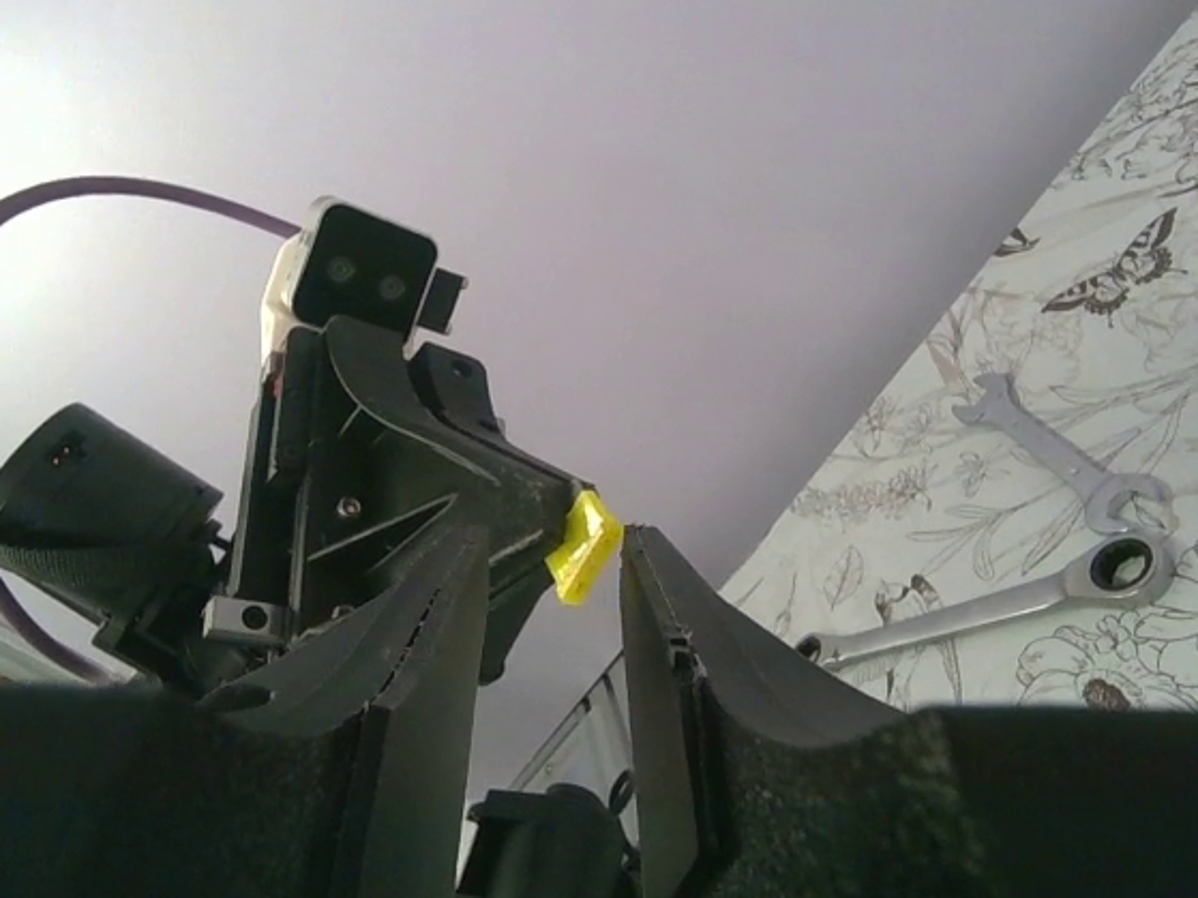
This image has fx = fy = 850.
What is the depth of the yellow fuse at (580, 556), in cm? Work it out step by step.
True size ≈ 2.0 cm
Opposite edges: (560, 598), (606, 506)
Apparent size = √((606 − 560)² + (598 − 506)²) = 103 px
Distance = focal length × true size ÷ apparent size = 850 × 2.0 ÷ 103 = 16.5 cm
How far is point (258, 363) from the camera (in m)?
0.659
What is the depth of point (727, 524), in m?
0.725
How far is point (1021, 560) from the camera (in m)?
0.451
